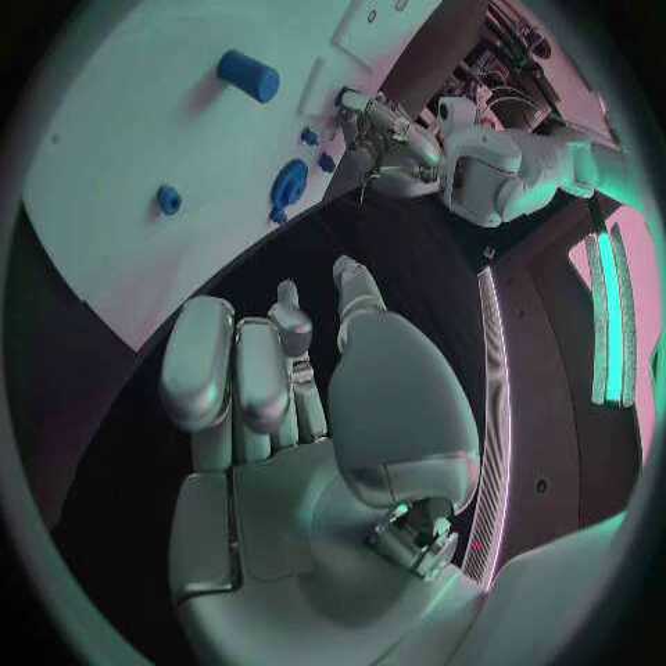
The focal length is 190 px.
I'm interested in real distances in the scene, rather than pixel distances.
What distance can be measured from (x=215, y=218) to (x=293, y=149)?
0.111 m

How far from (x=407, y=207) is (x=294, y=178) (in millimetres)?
1712

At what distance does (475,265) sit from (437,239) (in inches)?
40.19

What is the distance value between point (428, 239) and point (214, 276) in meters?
1.771

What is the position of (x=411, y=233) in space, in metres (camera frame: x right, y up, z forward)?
(0.668, 0.639, 1.330)

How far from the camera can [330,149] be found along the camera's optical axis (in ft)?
0.790

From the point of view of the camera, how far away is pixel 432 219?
178.3 cm

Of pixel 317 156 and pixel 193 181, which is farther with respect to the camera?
pixel 317 156

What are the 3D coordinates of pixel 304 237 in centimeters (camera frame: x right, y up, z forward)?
(-10.6, 33.9, 78.5)

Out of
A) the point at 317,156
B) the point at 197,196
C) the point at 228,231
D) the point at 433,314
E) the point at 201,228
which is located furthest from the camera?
the point at 433,314

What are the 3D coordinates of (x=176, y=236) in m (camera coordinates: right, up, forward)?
(-0.129, 0.066, 0.120)

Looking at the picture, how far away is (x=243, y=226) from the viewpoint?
0.208 metres

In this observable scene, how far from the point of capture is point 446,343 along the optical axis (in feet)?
3.525

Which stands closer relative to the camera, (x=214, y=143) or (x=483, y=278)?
(x=214, y=143)

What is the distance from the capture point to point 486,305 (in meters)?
1.756

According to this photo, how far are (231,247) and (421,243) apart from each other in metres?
1.547

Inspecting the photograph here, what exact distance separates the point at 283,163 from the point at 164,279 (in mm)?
167

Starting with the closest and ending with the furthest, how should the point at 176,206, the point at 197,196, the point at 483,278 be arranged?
the point at 176,206 → the point at 197,196 → the point at 483,278

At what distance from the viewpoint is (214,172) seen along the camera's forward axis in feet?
0.367

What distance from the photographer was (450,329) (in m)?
1.158

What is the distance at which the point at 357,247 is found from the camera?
93.7 centimetres

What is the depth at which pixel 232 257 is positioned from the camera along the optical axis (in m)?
0.234
